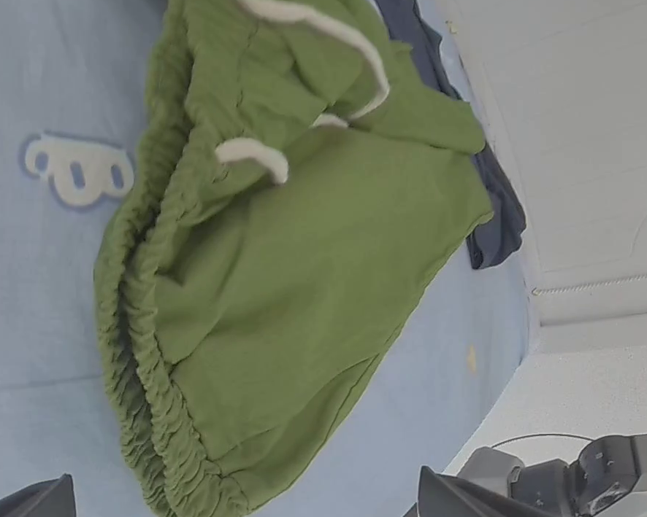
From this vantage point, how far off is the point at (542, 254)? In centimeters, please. About 80.3 cm
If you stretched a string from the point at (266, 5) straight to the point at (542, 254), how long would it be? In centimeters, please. About 84.1 cm
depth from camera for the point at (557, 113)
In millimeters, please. About 760 mm
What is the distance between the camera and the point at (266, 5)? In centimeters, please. About 13.7 cm
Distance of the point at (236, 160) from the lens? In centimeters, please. About 13.3 cm
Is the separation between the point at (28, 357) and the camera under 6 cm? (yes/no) No
